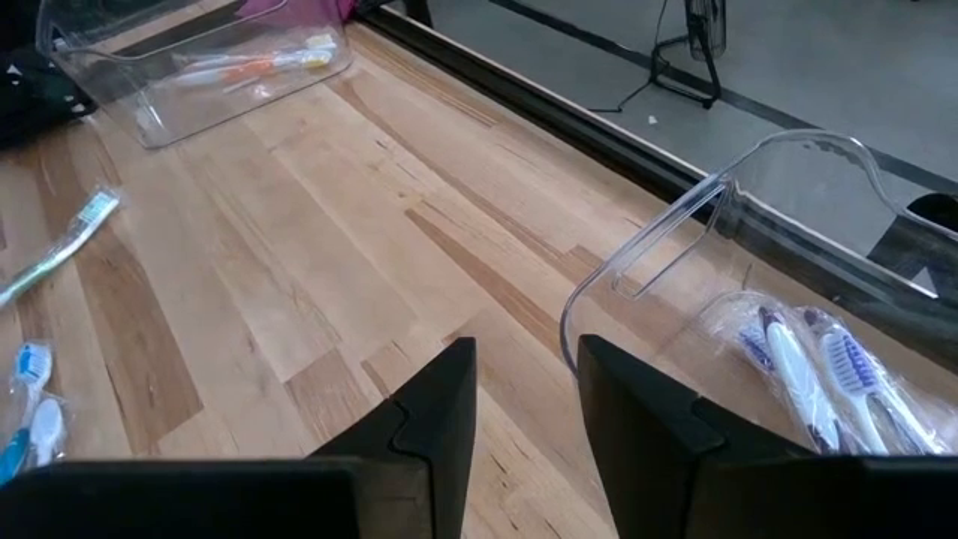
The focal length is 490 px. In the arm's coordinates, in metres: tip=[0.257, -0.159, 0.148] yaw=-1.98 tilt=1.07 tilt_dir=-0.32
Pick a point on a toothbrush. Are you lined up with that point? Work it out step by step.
Toothbrush: at (794, 367)
Spot straight below the gripper: (566, 522)
Offset right in the picture ≈ 0.112 m
Offset up in the picture ≈ 0.053 m
Picture right, in the arm's axes = (cos(yaw), sin(yaw)) = (cos(-1.98), sin(-1.98)) = (-0.398, -0.917)
Picture up, in the arm's axes = (-sin(yaw), cos(yaw)) = (0.917, -0.398)
Move = offset right · picture right + offset up · picture up = 0.112 · (-0.398, -0.917) + 0.053 · (0.917, -0.398) = (0.004, -0.124) m
New position = tip + move = (0.257, -0.159) + (0.004, -0.124) = (0.261, -0.283) m
Distance to move = √(0.004² + (-0.124)²) = 0.124 m
Lined up (within 0.02 m)? 0.124 ≥ 0.02, so no
